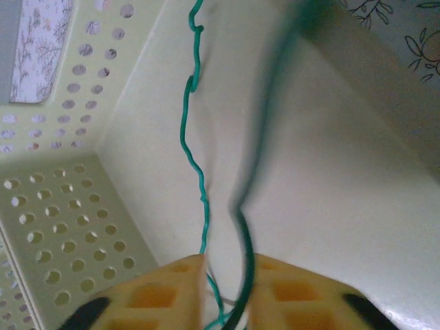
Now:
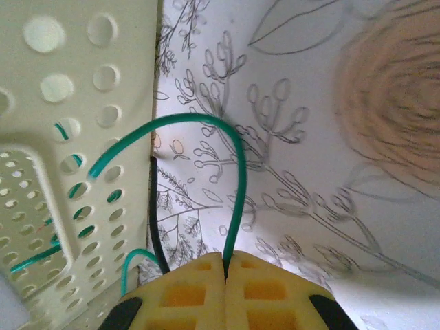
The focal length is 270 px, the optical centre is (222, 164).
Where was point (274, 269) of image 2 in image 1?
on the gripper
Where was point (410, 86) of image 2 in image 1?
out of view
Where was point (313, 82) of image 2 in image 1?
out of view
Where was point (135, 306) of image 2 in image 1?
on the gripper
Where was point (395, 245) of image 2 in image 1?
out of view
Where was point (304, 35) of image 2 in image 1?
out of view
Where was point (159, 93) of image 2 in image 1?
out of view
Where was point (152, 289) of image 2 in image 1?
on the gripper
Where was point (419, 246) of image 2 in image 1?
out of view
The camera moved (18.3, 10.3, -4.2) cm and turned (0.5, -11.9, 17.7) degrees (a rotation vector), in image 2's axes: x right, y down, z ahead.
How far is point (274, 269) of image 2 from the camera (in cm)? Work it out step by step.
In image 1: it moves with the camera, so can't triangulate
Depth by eye ≈ 7.6 cm
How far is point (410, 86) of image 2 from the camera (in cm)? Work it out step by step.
In image 1: out of view, so can't triangulate
Depth by eye ≈ 5.2 cm
